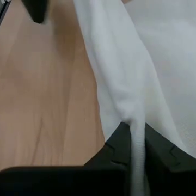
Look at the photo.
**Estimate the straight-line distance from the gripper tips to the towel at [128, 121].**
It's 0.4 in.

